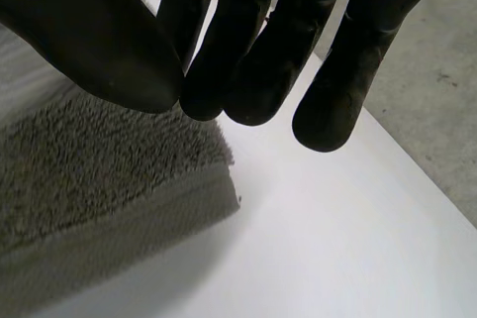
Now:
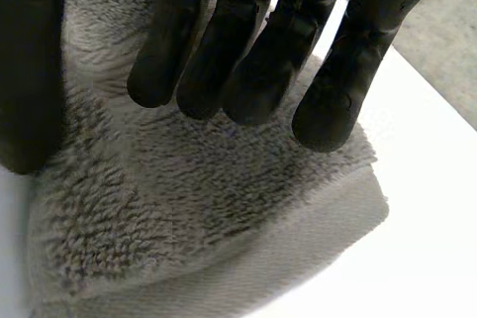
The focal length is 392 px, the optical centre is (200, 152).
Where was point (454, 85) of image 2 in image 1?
hidden
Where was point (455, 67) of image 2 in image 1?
hidden
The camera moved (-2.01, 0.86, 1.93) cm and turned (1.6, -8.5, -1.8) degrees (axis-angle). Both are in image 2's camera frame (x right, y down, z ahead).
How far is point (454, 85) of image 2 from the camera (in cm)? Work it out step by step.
Same point in image 1: hidden, so can't triangulate
Depth by eye ~ 54.6 cm
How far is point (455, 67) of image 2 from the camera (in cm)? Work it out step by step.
Same point in image 1: hidden, so can't triangulate
Depth by eye ~ 54.1 cm
